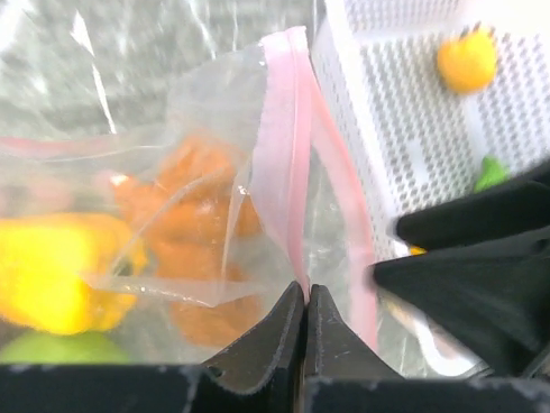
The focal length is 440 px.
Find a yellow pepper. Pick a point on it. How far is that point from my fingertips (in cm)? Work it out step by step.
Where the fingertips would meet: at (310, 294), depth ≈ 14.9 cm
Yellow pepper: at (31, 262), depth ≈ 25.1 cm
Ahead = object depth − fingertip depth = 25.1 − 14.9 = 10.2 cm
Right of the fingertips ≈ -16.5 cm
Down from the fingertips ≈ -0.6 cm
Distance = √(ahead² + right² + down²) = √(10.2² + (-16.5)² + (-0.6)²) = 19.4 cm
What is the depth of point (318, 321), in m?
0.106
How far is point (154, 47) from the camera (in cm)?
34.4
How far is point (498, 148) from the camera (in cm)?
50.5
